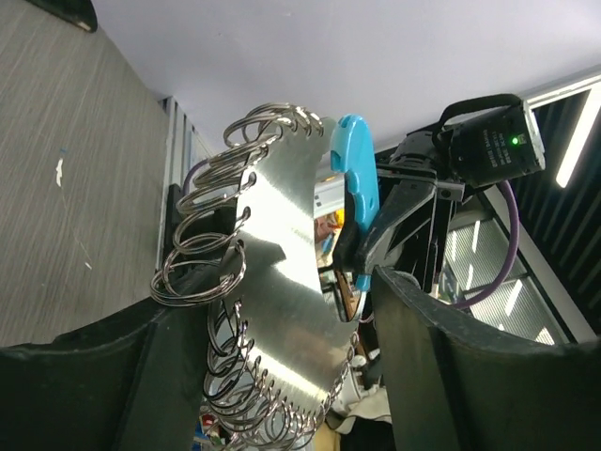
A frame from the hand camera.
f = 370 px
Distance between point column 562, row 190 and point column 277, row 122 please
Use cm. Roughly is fine. 413 cm
Distance between point column 166, row 166 and point column 556, row 325 please
Use cm. Roughly is fine. 446 cm
Distance between point column 516, row 144 and point column 36, row 133 please
Use cm. Roughly is fine. 40 cm
